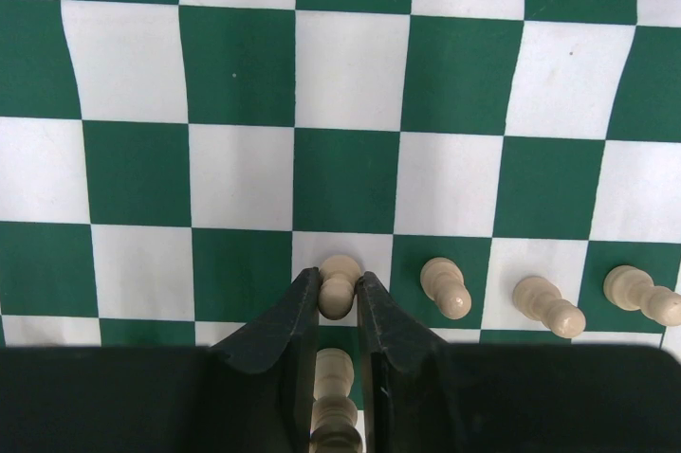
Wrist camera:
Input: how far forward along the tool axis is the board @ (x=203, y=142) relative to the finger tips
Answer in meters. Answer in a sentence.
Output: The board @ (x=203, y=142) lies ahead of the gripper tips, along the gripper axis, by 0.034 meters.
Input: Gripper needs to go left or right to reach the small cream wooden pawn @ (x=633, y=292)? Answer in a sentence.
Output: To grasp the small cream wooden pawn @ (x=633, y=292), the jaws have to slide right.
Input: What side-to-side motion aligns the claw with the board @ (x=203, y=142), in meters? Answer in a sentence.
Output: Measured left/right from the fingertips, the board @ (x=203, y=142) sits 0.046 meters left.
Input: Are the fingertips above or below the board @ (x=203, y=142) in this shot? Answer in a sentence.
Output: The fingertips appear below the board @ (x=203, y=142) in the shot.
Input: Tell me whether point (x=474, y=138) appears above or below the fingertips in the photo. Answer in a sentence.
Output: Point (x=474, y=138) appears above the fingertips in the photo.
